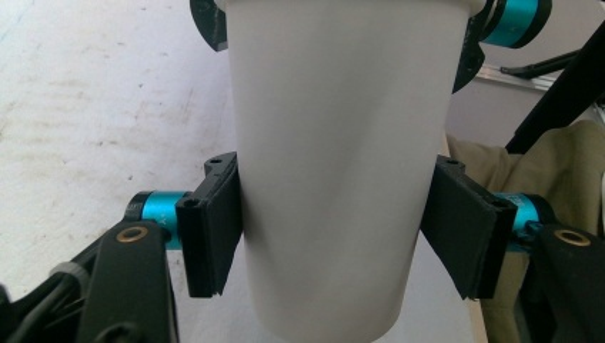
Prompt: Please report the distance between the lens and the spot at (502, 309).
Response: Approx. 23cm

Prompt: Tell which is farther away: the spot at (189, 125) or the spot at (258, 183).
Response: The spot at (189, 125)

Prompt: Which object lies further away from the lens, the spot at (154, 236) or the spot at (153, 117)?
Response: The spot at (153, 117)

Prompt: What is the distance between the camera and the spot at (254, 270)?
Response: Approx. 9cm

Prompt: I need the actual distance from the spot at (189, 125) to the spot at (154, 236), not the on-screen one.
Response: Approx. 14cm

